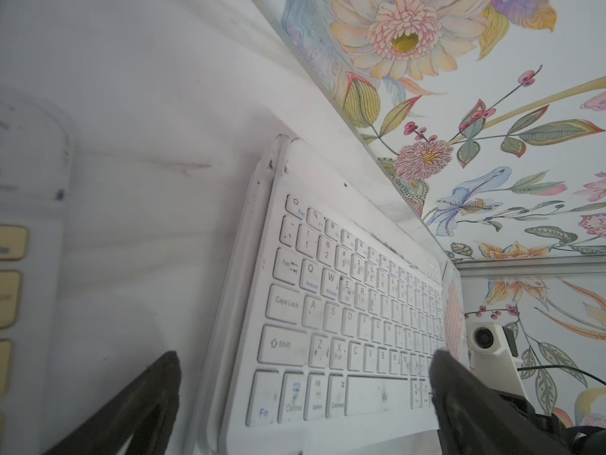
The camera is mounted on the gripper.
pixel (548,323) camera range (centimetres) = 57.7
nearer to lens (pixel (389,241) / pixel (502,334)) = pixel (389,241)
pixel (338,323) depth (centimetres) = 15.2
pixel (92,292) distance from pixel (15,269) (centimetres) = 2.0
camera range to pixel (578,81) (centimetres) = 24.9
